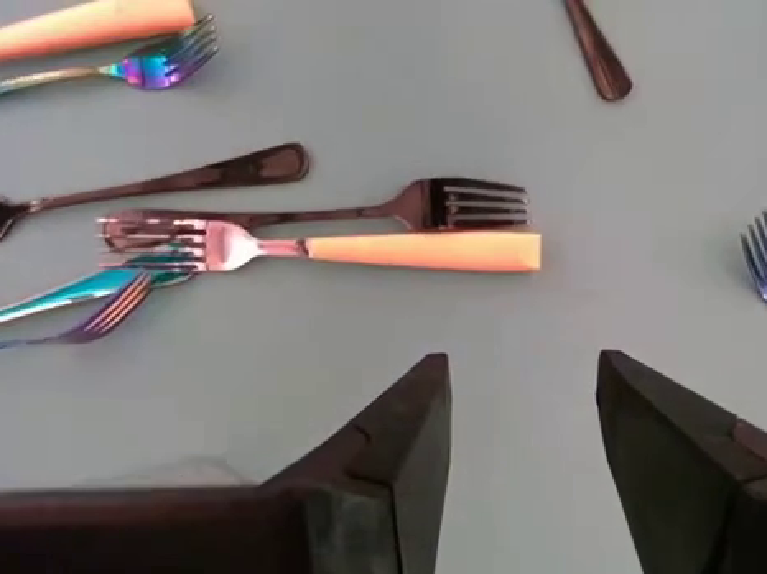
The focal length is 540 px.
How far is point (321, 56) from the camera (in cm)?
27.7
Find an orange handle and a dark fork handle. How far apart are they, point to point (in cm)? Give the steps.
Orange handle: pixel (479, 249), depth ≈ 26.0 cm
Dark fork handle: pixel (275, 165), depth ≈ 26.7 cm
Difference in the image plane ≈ 11.0 cm
Depth difference = 26.7 − 26.0 = 0.7 cm
Straight-line distance = √(difference in the image plane² + depth difference²) = √(11.0² + 0.7²) = 11.0 cm
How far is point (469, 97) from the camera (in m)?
0.281
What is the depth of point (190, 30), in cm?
26.9
